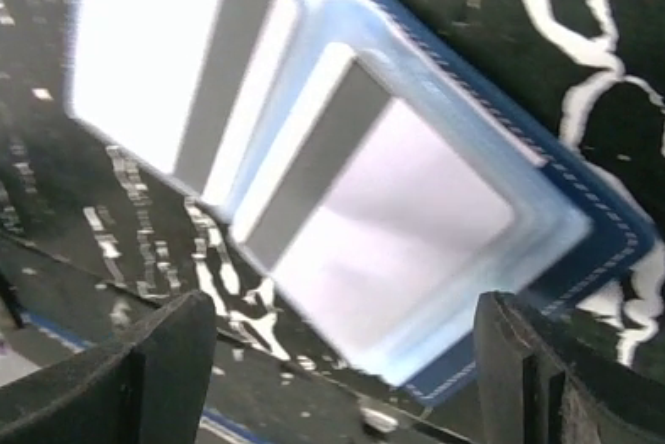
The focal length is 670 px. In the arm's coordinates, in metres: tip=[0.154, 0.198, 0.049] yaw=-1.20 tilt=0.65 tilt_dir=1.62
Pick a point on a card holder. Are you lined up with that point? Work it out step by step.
Card holder: at (366, 168)
Where the gripper would land if it went straight down: (399, 248)
Error right in the image ≈ -0.010 m
Error up in the image ≈ 0.020 m
Image right, in the arm's axes = (cos(yaw), sin(yaw)) = (cos(-1.20), sin(-1.20)) = (0.362, -0.932)
Image up, in the arm's axes = (-sin(yaw), cos(yaw)) = (0.932, 0.362)
Move = error right × image right + error up × image up = -0.010 × (0.362, -0.932) + 0.020 × (0.932, 0.362) = (0.015, 0.017) m
Goal = tip + move = (0.154, 0.198) + (0.015, 0.017) = (0.169, 0.215) m
Length of the move = √(0.015² + 0.017²) = 0.023 m
Lined up (within 0.02 m)? 0.023 ≥ 0.02, so no
